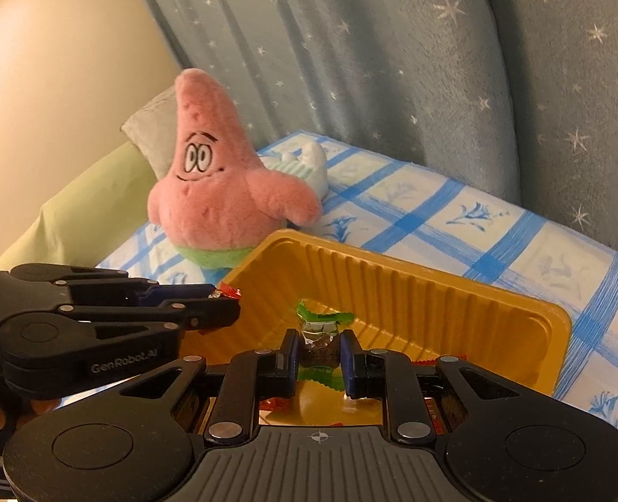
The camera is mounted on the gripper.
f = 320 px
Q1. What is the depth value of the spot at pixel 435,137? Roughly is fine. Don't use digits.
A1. Fifteen inches.

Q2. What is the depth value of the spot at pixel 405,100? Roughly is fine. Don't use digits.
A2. Twenty-two inches.

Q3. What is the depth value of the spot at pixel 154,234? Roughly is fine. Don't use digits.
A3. Twenty-four inches.

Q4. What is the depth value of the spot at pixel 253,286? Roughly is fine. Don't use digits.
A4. Twelve inches.

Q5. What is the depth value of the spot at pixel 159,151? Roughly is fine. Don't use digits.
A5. Forty-six inches.

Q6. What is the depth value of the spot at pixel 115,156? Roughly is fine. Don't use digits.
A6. Forty-nine inches.

